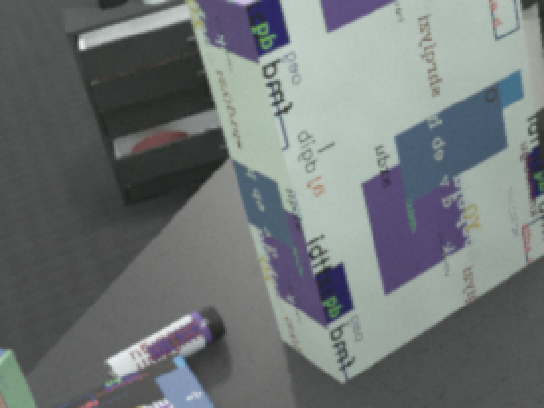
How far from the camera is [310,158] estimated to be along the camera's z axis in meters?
0.539

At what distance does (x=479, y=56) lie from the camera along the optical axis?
0.579 metres

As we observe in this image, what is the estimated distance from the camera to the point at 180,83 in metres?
2.551

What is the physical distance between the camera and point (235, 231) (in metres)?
0.769

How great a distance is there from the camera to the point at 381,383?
1.942 ft

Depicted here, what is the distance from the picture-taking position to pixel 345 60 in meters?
0.532

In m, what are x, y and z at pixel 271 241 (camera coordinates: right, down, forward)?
(0.000, 0.020, 0.592)

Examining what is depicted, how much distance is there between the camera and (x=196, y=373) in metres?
0.639

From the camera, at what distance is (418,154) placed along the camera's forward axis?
0.577 metres

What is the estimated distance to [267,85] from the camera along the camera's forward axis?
1.679 ft
